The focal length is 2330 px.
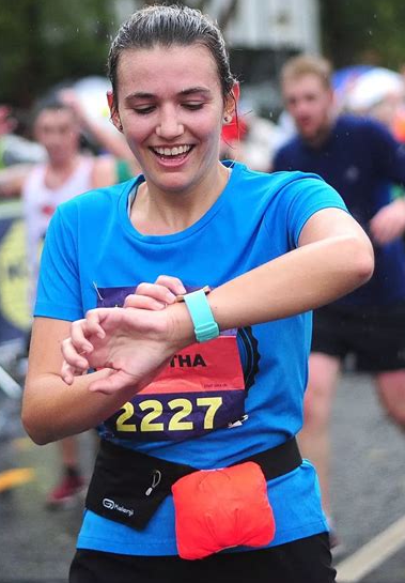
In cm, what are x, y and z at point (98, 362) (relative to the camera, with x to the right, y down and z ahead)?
(-16, 11, 366)

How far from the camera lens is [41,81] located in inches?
1674

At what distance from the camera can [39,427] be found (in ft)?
13.4

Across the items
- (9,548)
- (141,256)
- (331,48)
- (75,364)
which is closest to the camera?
(75,364)

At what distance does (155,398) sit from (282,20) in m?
29.0

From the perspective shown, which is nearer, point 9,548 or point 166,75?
point 166,75

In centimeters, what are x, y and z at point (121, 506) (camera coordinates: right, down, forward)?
(-15, 40, 437)

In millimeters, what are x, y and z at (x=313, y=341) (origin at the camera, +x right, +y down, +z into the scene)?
(473, 214, 9908)

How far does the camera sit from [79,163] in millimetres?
12133

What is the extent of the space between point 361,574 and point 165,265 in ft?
16.6

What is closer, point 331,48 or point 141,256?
point 141,256

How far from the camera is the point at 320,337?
992 centimetres

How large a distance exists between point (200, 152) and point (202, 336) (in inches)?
22.2

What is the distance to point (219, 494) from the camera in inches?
163

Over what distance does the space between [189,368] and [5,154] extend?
20.2 m

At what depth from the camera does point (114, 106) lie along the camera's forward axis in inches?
169

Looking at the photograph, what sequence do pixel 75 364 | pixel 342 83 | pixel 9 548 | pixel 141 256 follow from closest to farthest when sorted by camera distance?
pixel 75 364, pixel 141 256, pixel 9 548, pixel 342 83

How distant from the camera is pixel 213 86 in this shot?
4128 mm

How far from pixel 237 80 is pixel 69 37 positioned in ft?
122

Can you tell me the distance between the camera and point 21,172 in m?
14.4

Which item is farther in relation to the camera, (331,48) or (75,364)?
(331,48)

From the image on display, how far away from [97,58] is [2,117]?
87.2 feet

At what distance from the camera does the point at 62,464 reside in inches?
477
